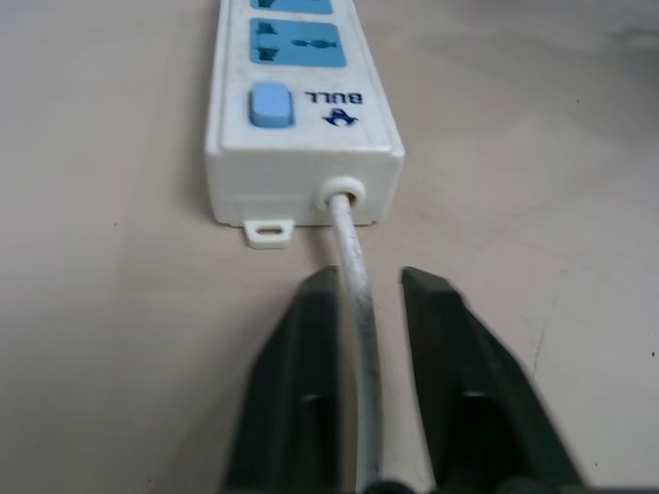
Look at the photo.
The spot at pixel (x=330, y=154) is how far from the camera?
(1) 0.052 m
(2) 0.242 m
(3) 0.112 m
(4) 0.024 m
(3)
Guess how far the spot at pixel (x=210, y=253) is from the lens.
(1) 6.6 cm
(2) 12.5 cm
(2)
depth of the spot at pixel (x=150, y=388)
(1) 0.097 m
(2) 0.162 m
(1)
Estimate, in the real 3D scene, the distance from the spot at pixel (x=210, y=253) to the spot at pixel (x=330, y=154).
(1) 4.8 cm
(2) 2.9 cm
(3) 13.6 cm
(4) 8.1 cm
(1)
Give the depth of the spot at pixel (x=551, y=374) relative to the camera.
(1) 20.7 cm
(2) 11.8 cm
(2)
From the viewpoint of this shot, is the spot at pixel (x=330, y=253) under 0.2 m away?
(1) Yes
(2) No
(1)
